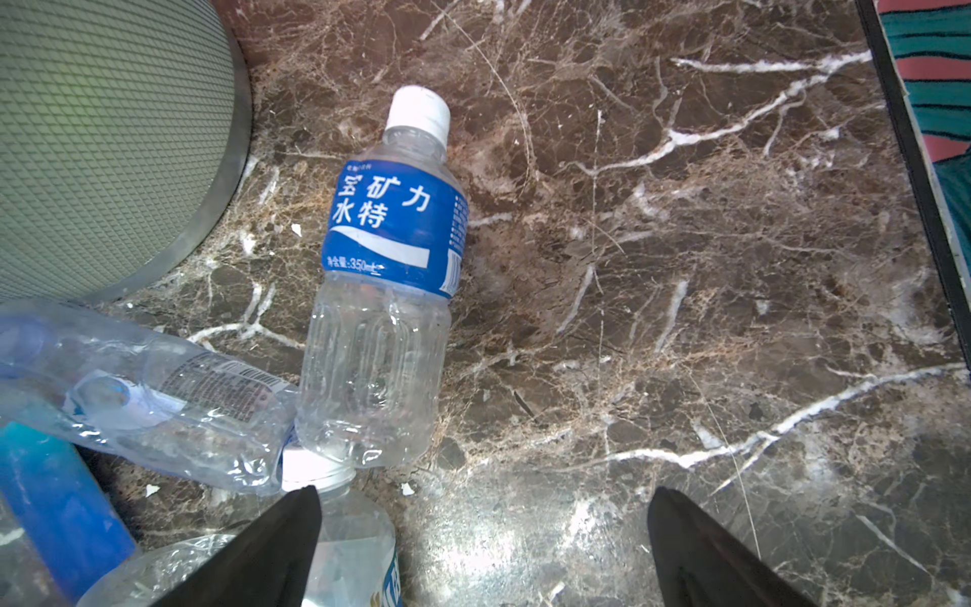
To center the gripper's aim on the blue-label bottle at (388, 273), which vertical direction in the camera picture?

up

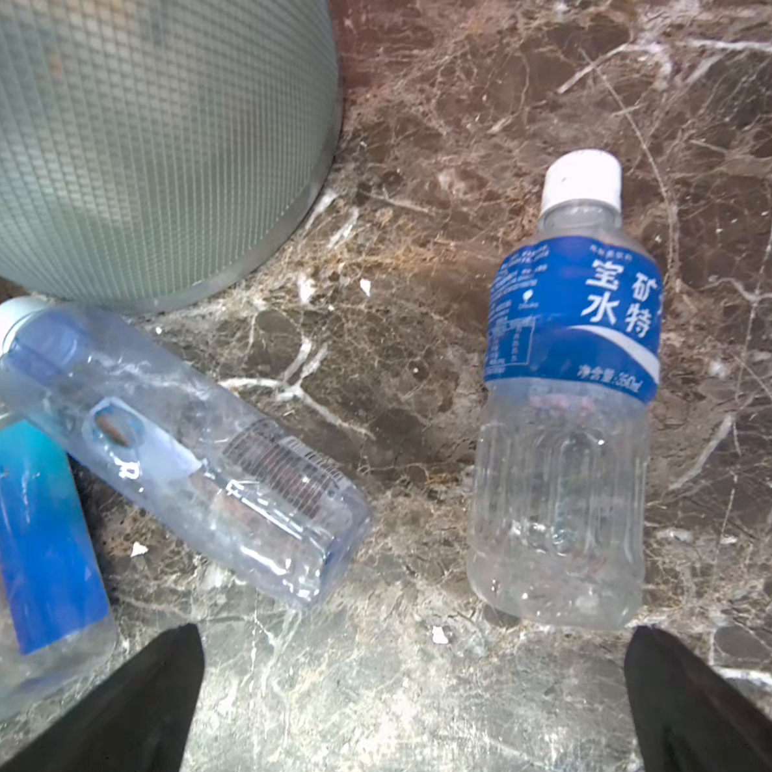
To center the gripper's aim on the blue-labelled bottle, which vertical direction in the camera picture?

up

